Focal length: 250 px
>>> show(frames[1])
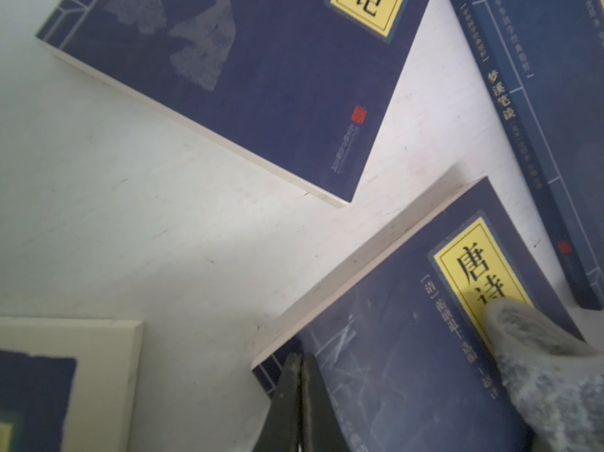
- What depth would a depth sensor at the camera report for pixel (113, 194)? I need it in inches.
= 4
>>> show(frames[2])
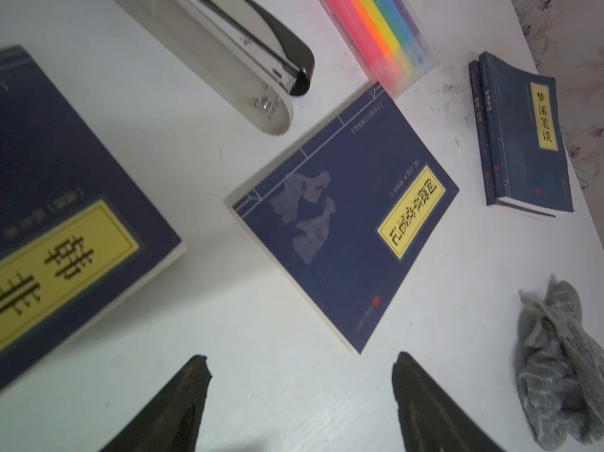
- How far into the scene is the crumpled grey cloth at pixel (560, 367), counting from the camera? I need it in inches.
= 10
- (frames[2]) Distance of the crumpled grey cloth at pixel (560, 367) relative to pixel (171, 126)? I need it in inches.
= 16
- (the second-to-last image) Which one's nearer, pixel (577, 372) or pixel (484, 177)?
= pixel (577, 372)
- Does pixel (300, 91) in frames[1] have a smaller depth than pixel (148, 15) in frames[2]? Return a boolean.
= true
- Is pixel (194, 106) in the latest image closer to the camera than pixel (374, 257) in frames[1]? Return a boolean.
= false
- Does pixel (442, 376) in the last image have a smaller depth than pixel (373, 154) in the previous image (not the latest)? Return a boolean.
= false
